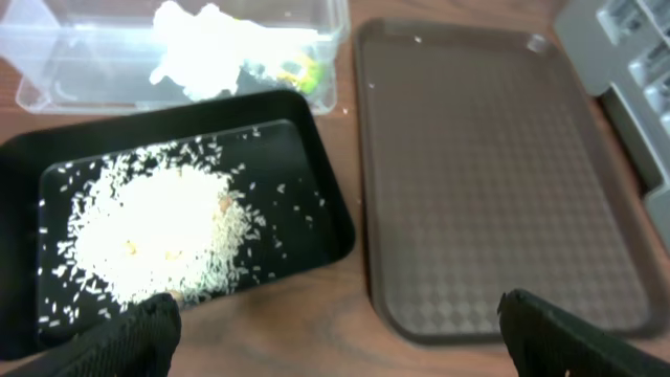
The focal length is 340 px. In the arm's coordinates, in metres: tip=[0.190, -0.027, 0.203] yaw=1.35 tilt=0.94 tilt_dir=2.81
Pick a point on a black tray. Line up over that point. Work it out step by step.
Black tray: at (283, 156)
Spot straight below the gripper: (299, 344)
Error right in the image ≈ -0.027 m
Error up in the image ≈ 0.180 m
Image right, in the arm's axes = (cos(yaw), sin(yaw)) = (cos(1.35), sin(1.35)) = (0.219, 0.976)
Image up, in the arm's axes = (-sin(yaw), cos(yaw)) = (-0.976, 0.219)
Move = error right · image right + error up · image up = -0.027 · (0.219, 0.976) + 0.180 · (-0.976, 0.219) = (-0.182, 0.013) m
New position = tip + move = (0.190, -0.027) + (-0.182, 0.013) = (0.008, -0.014) m
Length of the move = √((-0.182)² + 0.013²) = 0.182 m
Already lined up (within 0.02 m)? 0.182 ≥ 0.02, so no
